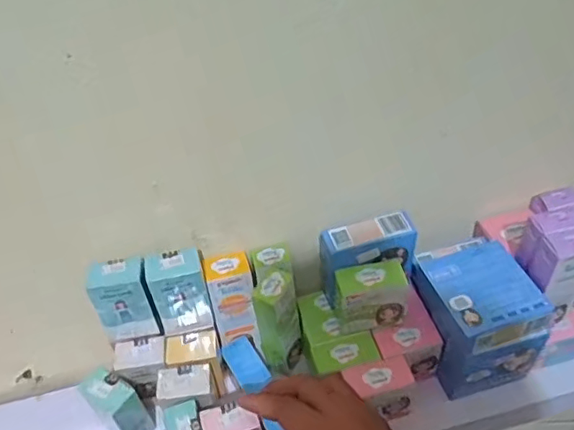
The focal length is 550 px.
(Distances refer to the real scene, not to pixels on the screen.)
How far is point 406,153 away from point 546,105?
150mm

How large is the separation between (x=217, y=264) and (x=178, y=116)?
0.17m

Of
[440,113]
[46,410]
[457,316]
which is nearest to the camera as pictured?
[457,316]

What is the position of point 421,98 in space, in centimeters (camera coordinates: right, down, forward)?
(14.9, -13.0, 61.7)

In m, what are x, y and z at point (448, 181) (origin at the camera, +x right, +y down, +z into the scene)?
(0.185, -0.038, 0.638)

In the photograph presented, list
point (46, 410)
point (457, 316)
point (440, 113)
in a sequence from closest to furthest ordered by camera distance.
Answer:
point (457, 316) → point (46, 410) → point (440, 113)

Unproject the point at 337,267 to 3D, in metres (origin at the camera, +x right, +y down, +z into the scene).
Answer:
(0.046, 0.048, 0.506)

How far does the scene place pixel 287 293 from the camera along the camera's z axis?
1.684ft

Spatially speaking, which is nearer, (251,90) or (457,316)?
(457,316)

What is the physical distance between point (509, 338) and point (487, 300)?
3.6 centimetres

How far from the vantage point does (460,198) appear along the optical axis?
63.5 centimetres

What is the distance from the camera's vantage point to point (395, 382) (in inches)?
19.67

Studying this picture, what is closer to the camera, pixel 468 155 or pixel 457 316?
pixel 457 316

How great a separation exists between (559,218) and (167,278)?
346mm

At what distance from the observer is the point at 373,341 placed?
1.724 ft

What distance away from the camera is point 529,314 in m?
0.48

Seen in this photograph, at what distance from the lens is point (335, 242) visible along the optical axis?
505 millimetres

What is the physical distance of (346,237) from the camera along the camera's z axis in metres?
0.51

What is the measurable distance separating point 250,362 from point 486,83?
0.38 m

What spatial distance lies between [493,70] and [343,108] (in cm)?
16.1

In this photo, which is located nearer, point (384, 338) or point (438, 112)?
point (384, 338)

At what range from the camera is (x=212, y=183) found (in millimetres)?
596

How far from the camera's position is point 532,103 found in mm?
575
